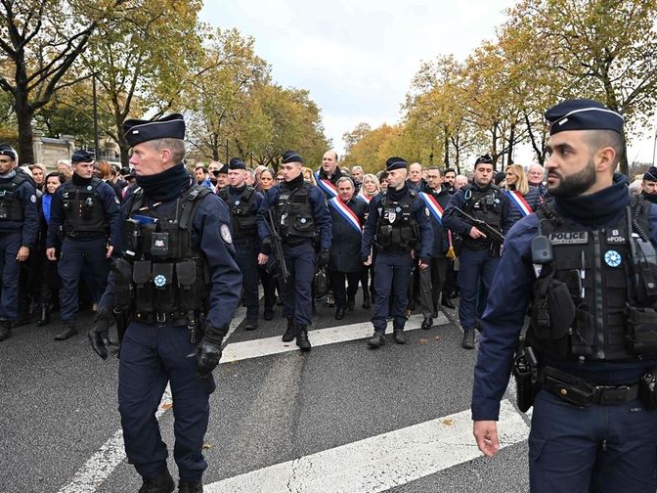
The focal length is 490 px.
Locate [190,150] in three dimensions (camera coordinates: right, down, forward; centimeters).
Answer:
(-1180, -826, 4298)

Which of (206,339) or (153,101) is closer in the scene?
(206,339)

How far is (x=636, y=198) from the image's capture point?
196 cm

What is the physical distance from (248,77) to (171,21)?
25138 millimetres

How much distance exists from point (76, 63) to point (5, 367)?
60.8 feet

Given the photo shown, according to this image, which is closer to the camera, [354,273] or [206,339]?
[206,339]

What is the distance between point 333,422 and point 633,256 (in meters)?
2.67

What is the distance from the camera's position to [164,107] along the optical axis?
26.7 metres

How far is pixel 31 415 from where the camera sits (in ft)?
13.2

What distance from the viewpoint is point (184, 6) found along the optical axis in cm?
1600

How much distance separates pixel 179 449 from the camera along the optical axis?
2836mm

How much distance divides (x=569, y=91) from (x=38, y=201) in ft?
53.2

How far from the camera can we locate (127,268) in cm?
292

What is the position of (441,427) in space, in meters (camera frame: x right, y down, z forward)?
(0.86, 1.37, 3.66)

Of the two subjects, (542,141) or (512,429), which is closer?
(512,429)

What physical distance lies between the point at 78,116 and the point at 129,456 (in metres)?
48.7

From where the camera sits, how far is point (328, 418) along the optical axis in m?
3.86

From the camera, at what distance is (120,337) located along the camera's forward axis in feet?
10.3

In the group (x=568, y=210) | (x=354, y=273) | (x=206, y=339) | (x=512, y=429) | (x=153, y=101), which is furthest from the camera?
(x=153, y=101)

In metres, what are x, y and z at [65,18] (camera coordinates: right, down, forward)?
(-7.73, -6.73, 15.01)

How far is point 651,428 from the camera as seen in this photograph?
178cm

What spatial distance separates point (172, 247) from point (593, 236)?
218 centimetres

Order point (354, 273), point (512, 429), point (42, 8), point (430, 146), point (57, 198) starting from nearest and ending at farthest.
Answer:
point (512, 429) → point (57, 198) → point (354, 273) → point (42, 8) → point (430, 146)
